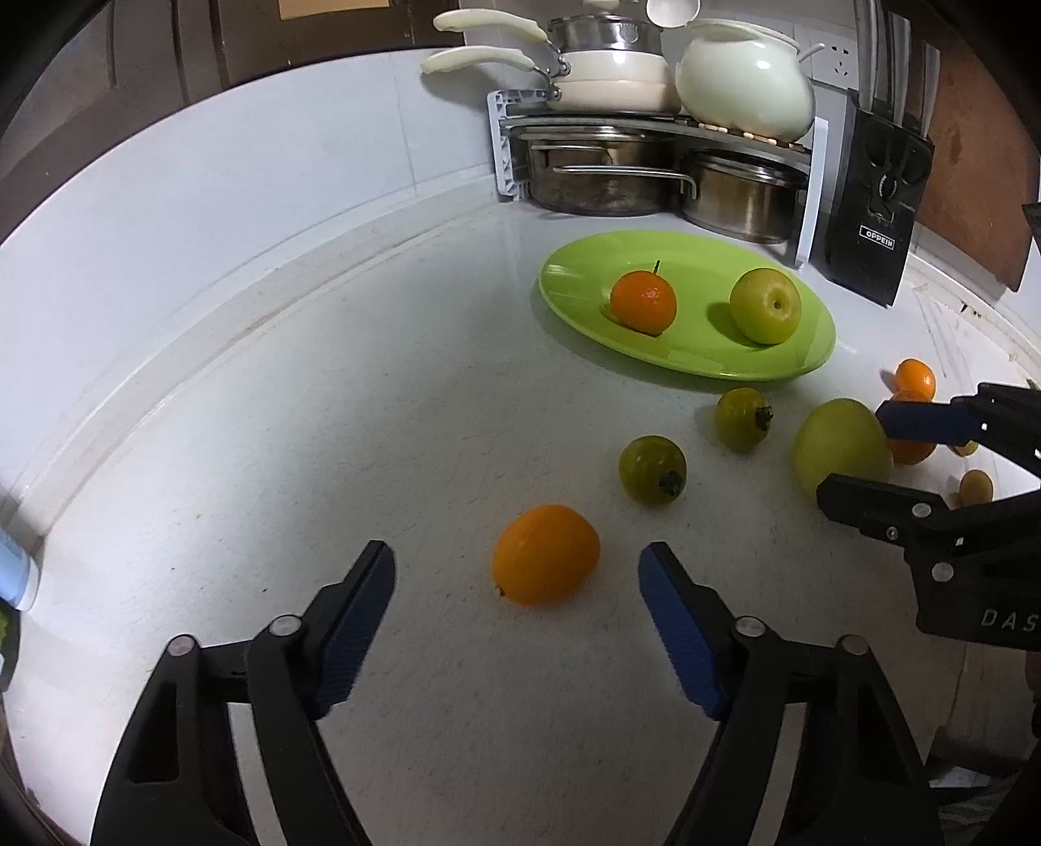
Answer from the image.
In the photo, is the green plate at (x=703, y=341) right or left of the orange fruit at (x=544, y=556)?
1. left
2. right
2. right
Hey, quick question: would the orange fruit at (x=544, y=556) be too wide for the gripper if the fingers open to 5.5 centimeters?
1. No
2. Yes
1. No
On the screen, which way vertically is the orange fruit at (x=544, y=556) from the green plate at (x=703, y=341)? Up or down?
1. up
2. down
2. down
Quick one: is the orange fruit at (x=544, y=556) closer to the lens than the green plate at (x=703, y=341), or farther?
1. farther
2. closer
2. closer
